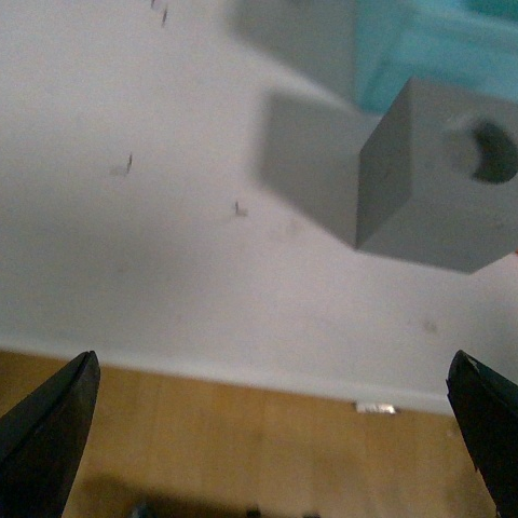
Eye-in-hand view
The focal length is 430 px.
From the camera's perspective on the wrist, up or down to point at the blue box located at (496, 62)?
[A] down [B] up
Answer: B
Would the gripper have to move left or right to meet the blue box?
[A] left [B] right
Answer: B
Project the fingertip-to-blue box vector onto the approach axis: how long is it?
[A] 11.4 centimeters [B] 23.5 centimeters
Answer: B
